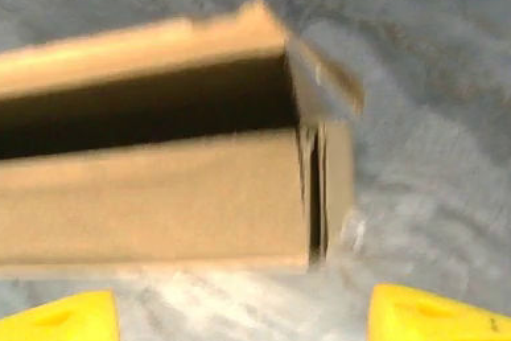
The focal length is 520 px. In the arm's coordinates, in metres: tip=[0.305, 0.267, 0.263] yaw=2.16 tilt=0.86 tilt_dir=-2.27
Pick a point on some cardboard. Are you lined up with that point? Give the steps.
Cardboard: at (61, 193)
Going straight down, the gripper lands at: (368, 317)
Offset right in the picture ≈ -0.103 m
Offset up in the picture ≈ 0.049 m
Picture right, in the arm's axes = (cos(yaw), sin(yaw)) = (cos(2.16), sin(2.16)) = (-0.556, 0.831)
Picture up, in the arm's axes = (-sin(yaw), cos(yaw)) = (-0.831, -0.556)
Move = offset right × picture right + offset up × picture up = -0.103 × (-0.556, 0.831) + 0.049 × (-0.831, -0.556) = (0.017, -0.113) m
Goal = tip + move = (0.305, 0.267) + (0.017, -0.113) = (0.322, 0.154) m
Distance to move = √(0.017² + (-0.113)²) = 0.114 m
Lined up (within 0.02 m)? 0.114 ≥ 0.02, so no
